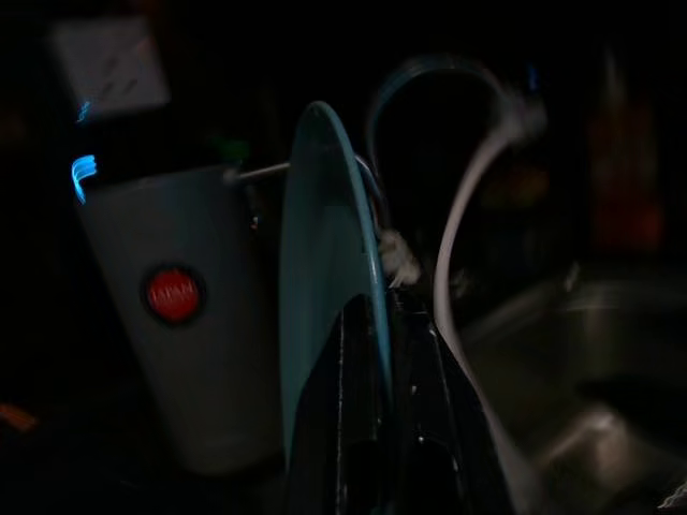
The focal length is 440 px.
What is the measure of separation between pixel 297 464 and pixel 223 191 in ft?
1.071

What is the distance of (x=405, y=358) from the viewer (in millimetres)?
79

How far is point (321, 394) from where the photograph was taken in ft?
0.243

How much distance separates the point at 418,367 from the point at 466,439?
15 millimetres

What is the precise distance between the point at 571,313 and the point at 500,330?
0.357 ft

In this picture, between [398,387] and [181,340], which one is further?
[181,340]

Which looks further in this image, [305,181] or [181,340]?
[181,340]

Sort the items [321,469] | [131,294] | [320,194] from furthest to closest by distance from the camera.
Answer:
[131,294]
[320,194]
[321,469]

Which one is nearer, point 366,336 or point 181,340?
point 366,336

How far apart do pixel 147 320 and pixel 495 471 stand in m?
0.336

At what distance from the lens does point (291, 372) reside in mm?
243

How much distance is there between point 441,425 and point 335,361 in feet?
0.072

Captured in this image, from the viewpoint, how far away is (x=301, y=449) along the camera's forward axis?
6.7 cm

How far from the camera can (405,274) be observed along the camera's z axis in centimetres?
54.7

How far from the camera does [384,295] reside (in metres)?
0.092

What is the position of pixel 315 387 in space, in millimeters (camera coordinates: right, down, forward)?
(-6, 23, 76)

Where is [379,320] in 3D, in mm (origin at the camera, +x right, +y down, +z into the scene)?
(6, 13, 86)

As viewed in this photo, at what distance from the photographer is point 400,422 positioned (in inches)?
2.73

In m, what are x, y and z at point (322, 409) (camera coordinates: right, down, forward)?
(-0.004, 0.025, 0.071)

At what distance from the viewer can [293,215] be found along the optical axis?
21.8cm

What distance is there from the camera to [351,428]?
0.068 m

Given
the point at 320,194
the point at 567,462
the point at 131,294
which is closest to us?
the point at 320,194
